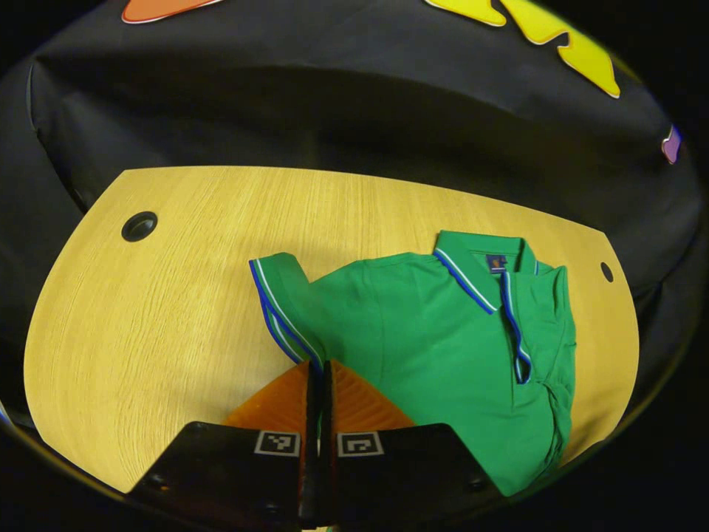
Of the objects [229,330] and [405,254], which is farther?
[405,254]

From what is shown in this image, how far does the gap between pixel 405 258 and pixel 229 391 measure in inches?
7.99

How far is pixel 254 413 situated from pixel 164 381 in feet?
0.43

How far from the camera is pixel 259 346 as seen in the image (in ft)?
0.52

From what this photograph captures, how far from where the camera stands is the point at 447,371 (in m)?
0.16

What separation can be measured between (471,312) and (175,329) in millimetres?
262

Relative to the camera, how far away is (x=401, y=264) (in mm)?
222

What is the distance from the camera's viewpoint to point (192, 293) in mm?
169

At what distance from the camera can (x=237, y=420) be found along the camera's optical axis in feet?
0.20

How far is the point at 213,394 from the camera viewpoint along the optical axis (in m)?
0.13

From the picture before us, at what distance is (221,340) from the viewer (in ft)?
0.51

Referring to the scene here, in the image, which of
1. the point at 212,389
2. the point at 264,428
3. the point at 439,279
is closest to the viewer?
the point at 264,428

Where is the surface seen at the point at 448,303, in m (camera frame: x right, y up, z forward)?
(0.087, -0.038, 0.202)

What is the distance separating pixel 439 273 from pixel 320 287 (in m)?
0.12

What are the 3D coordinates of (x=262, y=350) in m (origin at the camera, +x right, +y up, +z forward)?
(-0.067, -0.073, 0.158)

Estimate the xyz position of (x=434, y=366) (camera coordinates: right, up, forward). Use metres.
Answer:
(0.066, -0.089, 0.164)

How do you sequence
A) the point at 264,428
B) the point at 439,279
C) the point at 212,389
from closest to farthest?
the point at 264,428, the point at 212,389, the point at 439,279

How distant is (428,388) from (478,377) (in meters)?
0.05

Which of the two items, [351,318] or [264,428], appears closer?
[264,428]

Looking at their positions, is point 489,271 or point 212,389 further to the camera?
point 489,271

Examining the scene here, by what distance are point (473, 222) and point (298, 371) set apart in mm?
280

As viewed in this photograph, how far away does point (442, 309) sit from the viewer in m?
0.20

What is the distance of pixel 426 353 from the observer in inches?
6.74
